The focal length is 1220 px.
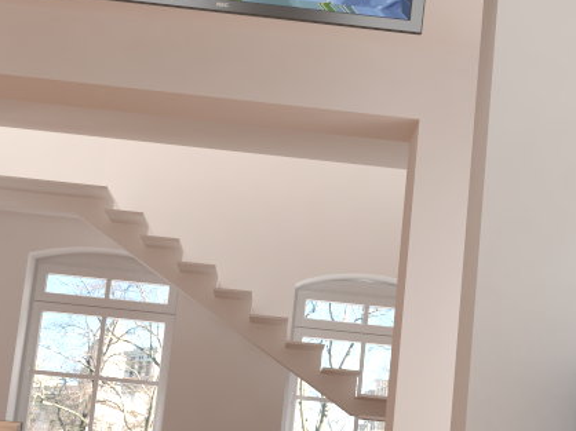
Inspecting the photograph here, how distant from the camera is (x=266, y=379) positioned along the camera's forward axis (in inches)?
408

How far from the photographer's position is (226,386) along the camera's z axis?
10.4 m

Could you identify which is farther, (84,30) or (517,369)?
(84,30)

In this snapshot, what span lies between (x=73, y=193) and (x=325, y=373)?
97.2 inches

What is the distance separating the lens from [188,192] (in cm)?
1068

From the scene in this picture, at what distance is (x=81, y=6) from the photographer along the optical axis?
674 centimetres

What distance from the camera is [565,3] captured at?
4.29m

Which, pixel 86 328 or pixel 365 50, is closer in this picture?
pixel 365 50

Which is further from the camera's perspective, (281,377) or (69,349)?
(69,349)

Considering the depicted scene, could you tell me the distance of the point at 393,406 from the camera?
256 inches

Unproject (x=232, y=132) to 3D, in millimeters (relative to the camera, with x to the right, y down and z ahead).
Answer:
(-404, -601, 8979)

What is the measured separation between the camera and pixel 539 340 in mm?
4052

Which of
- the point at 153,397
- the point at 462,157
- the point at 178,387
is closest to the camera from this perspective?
the point at 462,157

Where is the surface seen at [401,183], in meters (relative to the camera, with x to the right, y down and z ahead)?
(1.00, -0.28, 10.73)

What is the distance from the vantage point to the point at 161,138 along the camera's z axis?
30.7 feet

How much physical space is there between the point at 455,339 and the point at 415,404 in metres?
0.41

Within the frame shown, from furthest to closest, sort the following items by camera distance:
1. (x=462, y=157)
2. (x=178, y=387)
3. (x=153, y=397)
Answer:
(x=153, y=397) > (x=178, y=387) > (x=462, y=157)

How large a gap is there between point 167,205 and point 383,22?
6.63 m

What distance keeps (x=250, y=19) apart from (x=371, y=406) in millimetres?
4057

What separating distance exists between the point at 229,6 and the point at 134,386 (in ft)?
28.5

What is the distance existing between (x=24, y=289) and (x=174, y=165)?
1661 mm

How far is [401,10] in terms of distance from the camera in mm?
4194

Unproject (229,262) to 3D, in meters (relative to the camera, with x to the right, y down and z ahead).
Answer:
(-0.50, 0.41, 10.57)
